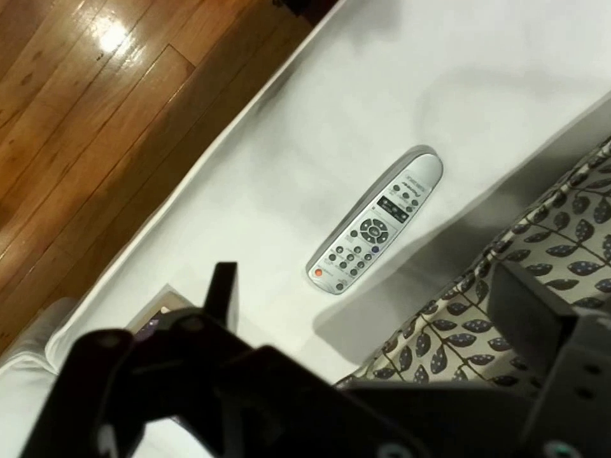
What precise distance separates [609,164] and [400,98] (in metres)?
0.177

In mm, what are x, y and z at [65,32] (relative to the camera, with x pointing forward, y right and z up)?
(838, -443, 364)

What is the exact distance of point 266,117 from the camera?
0.429 metres

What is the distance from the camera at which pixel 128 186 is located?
93.4 cm

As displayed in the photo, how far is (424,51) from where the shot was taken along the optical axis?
42.1cm

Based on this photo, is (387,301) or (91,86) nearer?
(387,301)

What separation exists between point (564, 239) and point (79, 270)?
3.022 ft

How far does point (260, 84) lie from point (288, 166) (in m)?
0.517

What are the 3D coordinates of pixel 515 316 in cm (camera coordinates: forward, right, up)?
(14.7, 6.4, -2.7)

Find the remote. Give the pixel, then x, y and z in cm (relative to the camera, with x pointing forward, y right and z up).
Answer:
[376, 219], at (44.5, 6.6, 0.9)

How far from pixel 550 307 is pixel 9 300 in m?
1.127

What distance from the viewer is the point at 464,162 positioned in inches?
18.01

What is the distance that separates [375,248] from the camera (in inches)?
17.97

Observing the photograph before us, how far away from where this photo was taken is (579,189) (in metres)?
0.402

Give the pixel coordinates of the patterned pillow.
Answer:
(595,242)

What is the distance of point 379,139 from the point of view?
440mm

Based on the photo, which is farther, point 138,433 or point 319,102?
point 319,102

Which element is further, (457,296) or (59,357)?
(59,357)

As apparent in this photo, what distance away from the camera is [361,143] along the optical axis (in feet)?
1.439
